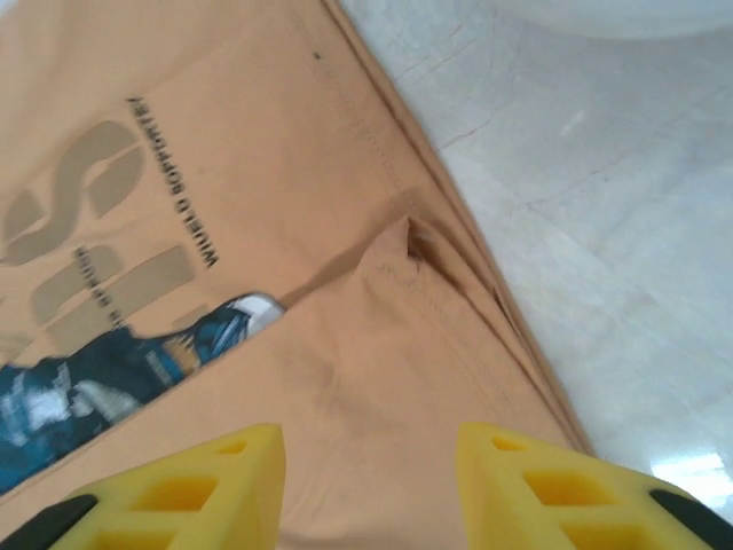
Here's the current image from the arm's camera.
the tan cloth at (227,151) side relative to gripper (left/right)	left
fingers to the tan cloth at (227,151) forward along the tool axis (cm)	13
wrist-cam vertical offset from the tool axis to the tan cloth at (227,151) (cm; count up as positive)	4
